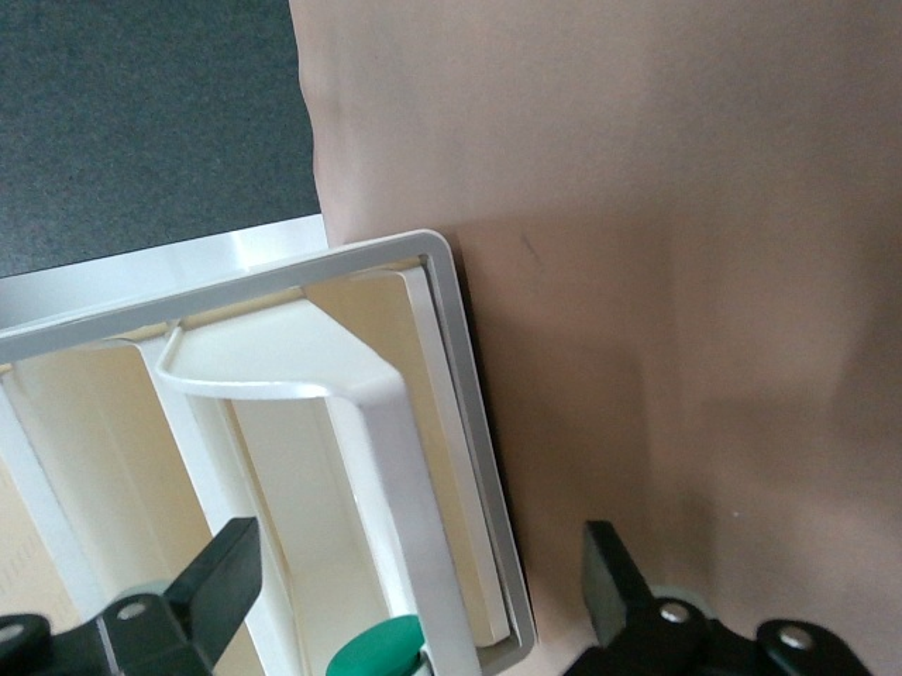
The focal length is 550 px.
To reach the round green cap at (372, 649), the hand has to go left.
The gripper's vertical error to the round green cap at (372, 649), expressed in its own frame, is 4.9 centimeters down.
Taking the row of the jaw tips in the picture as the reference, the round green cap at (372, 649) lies below it.
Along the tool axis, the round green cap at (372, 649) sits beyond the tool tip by 2.4 centimeters.
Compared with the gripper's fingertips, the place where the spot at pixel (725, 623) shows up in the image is lower.
